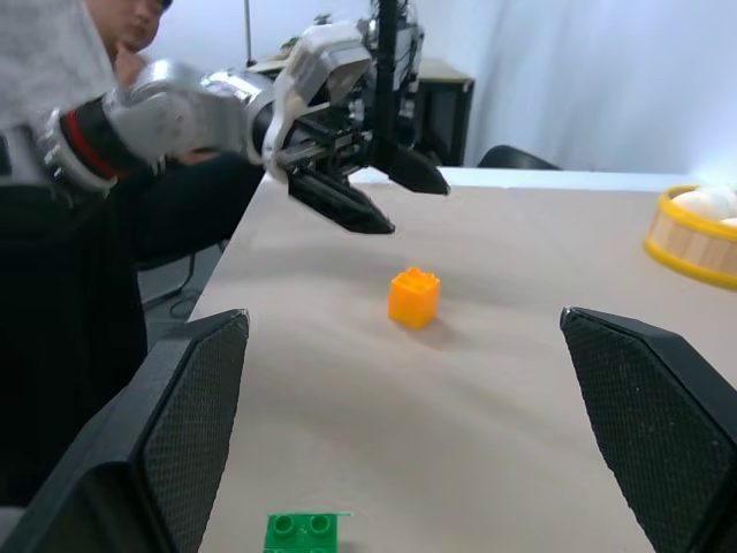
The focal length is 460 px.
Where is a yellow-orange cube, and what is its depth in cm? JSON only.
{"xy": [416, 288], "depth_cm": 36.5}
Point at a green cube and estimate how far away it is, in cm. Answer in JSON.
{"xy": [303, 532], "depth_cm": 19.0}
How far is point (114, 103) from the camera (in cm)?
32.6
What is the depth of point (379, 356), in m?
0.34
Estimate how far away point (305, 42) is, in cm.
28.0
